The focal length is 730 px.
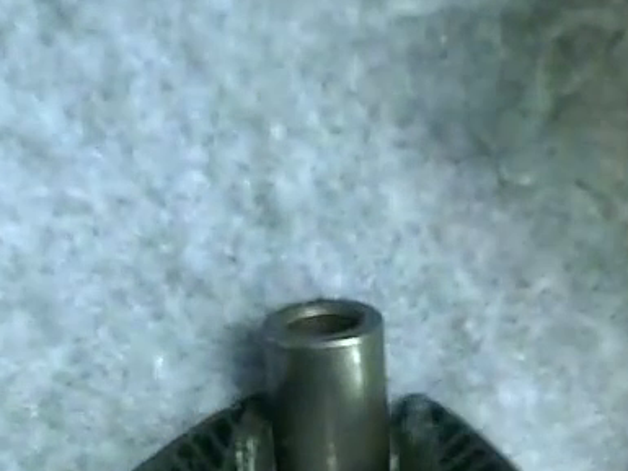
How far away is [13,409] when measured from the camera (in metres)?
0.120

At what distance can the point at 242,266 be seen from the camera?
0.113m

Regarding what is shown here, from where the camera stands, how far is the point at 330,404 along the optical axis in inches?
3.96

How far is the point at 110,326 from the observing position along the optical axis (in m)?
0.116

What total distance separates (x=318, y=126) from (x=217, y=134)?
0.015m

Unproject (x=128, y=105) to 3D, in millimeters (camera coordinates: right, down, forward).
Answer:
(-26, -18, 107)

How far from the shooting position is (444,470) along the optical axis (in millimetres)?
100

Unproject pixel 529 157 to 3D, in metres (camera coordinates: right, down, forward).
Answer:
(0.031, -0.011, 0.107)

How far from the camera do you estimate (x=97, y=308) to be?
0.115 metres

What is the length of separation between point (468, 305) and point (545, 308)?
0.012 m

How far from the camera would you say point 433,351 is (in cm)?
11.6

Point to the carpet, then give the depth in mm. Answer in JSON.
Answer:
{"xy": [36, 132], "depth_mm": 108}

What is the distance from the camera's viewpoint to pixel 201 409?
0.392ft

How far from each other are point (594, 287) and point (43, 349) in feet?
0.286
